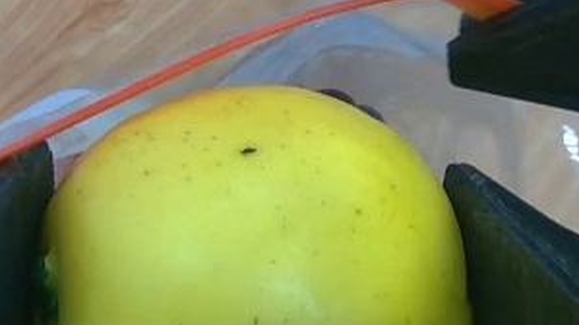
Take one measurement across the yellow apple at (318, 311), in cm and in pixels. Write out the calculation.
True size ~ 6.6 cm
Endpoints: (45, 311), (469, 311)
Size in the image = 469 - 45 = 424 px
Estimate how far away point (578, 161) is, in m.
0.402
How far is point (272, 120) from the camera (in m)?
0.120
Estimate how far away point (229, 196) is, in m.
0.108
